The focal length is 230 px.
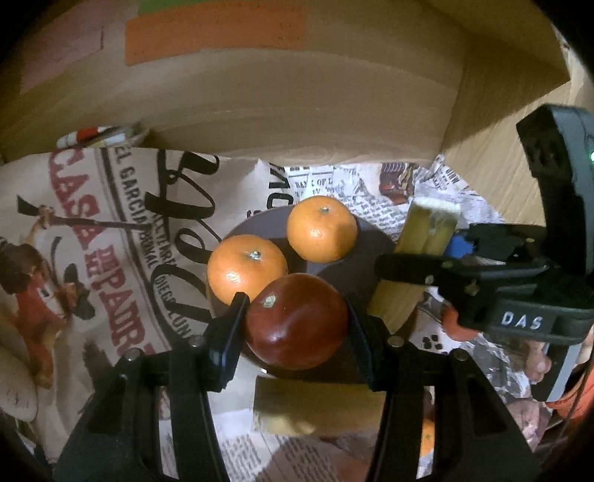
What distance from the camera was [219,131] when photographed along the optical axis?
0.245 meters

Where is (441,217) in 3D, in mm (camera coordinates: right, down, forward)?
(85, -13, 115)

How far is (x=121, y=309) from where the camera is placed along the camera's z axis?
0.537 ft

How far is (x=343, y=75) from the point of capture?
238mm

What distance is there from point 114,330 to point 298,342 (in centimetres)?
18.5

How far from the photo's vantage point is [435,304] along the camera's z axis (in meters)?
0.204

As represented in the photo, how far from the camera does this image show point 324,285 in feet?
0.334

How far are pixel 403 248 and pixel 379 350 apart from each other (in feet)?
0.271

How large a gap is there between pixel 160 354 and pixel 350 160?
0.352m

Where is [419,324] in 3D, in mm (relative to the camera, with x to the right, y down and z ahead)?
(117, 83, 185)

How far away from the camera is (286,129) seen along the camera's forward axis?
275 millimetres

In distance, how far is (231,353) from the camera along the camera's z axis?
0.077 meters

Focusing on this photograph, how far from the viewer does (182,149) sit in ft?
0.790

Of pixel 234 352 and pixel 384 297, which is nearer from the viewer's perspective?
pixel 234 352

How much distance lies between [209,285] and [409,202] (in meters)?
0.325

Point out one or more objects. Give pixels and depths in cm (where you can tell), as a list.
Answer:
- dark red apple (297,319): 8.5 cm
- big cardboard box (297,111): 26.1 cm
- printed cloth (93,241)
- tin (100,135)
- plate (368,267): 22.6 cm

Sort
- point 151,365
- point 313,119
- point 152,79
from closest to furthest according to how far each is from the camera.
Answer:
point 151,365 → point 152,79 → point 313,119

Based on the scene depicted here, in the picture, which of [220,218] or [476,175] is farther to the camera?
[476,175]
